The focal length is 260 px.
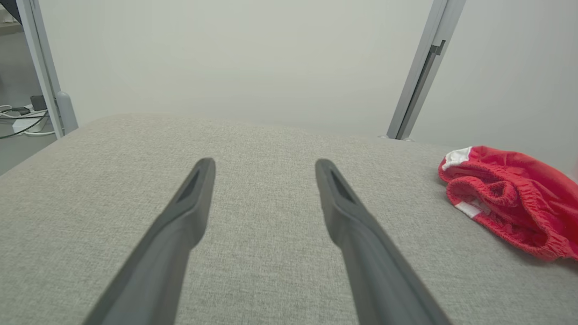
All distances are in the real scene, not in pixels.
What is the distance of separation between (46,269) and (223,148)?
0.707 ft

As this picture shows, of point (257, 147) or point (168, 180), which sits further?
point (257, 147)

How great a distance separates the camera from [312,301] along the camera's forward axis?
0.19 metres

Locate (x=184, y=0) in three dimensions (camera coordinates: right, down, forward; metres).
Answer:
(-0.252, -0.392, 0.595)

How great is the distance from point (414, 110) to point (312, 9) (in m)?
0.38

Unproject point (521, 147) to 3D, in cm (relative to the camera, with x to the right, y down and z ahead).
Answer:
(65.3, -4.1, 75.7)

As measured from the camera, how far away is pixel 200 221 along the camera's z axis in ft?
0.27

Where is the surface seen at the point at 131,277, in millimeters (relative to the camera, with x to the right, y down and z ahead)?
(-36, 27, 59)

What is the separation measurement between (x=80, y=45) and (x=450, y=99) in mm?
1020

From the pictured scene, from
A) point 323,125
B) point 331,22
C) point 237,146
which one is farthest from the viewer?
point 323,125

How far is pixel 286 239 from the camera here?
0.23 metres

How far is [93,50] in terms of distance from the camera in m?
0.68

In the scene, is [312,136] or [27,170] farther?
[312,136]

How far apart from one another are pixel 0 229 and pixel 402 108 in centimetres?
78.6

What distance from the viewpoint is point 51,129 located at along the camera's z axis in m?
1.06

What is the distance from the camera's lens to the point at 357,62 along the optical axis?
0.66 meters

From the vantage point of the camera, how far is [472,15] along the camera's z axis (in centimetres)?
59.1

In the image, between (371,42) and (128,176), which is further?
(371,42)

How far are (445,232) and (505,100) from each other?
637 millimetres

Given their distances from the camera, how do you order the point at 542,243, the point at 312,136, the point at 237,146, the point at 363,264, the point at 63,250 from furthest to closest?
the point at 312,136 → the point at 237,146 → the point at 542,243 → the point at 63,250 → the point at 363,264

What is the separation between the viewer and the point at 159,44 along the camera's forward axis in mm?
657

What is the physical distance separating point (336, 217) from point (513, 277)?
0.24 meters

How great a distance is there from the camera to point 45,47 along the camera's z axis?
680 millimetres
